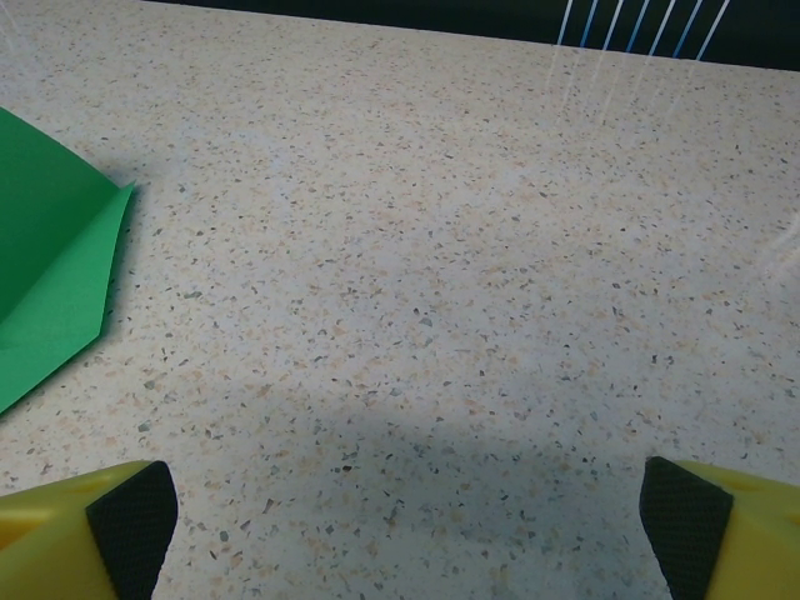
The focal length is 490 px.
Looking at this frame, how far are the fingertips from the green paper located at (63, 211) (mm)? Return JSON. Answer: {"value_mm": 213}
